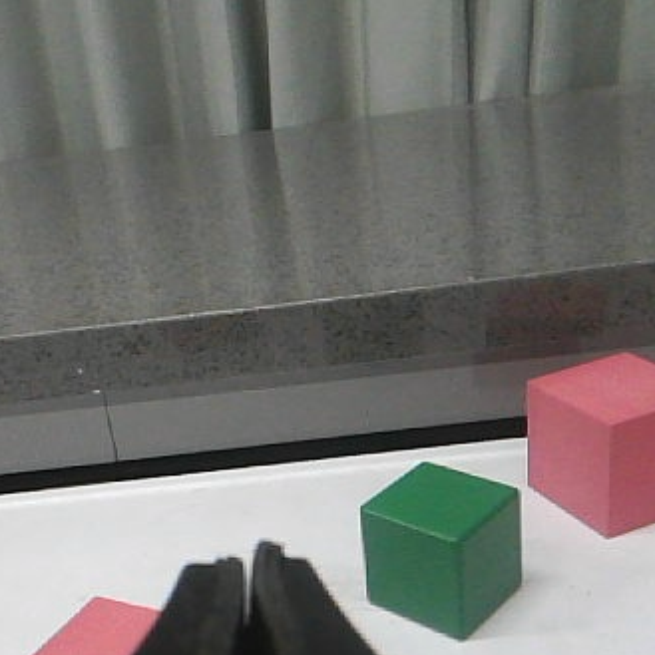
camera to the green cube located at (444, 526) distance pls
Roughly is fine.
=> 389 mm
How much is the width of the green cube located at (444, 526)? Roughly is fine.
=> 72 mm
